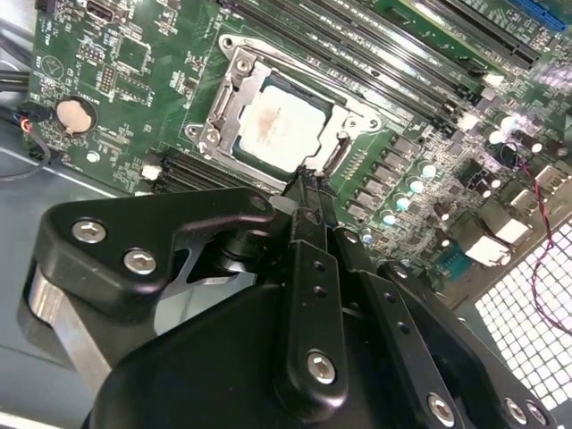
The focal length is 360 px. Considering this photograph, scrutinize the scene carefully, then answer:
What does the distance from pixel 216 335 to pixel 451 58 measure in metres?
0.19

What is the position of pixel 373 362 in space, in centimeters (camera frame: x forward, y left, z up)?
(7.8, -2.0, -3.3)

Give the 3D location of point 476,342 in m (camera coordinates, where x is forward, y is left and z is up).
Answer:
(0.096, -0.052, -0.035)

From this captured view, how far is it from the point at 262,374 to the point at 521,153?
22.0cm

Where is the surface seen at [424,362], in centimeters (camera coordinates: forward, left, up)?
(7.4, -3.0, -3.2)

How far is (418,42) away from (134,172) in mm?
187

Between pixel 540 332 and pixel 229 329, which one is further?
pixel 540 332

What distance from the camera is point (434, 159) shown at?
0.725 ft

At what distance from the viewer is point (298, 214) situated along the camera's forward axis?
0.12 metres

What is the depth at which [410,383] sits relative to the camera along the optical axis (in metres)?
0.07

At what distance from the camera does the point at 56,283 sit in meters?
0.07

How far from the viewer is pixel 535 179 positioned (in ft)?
0.69

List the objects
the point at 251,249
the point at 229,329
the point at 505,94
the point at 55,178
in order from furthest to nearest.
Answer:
the point at 55,178, the point at 505,94, the point at 251,249, the point at 229,329

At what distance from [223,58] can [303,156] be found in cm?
7.1

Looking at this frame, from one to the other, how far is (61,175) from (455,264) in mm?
276

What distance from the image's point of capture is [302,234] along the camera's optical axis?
0.358 feet

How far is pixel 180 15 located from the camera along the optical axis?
0.604 feet

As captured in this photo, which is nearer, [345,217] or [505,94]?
[505,94]

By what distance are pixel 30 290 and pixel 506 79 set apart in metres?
0.23

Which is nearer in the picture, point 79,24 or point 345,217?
point 79,24

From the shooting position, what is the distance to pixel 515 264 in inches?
8.57

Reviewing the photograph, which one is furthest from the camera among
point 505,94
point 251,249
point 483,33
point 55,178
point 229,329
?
point 55,178

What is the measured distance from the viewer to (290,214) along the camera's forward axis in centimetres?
12.6
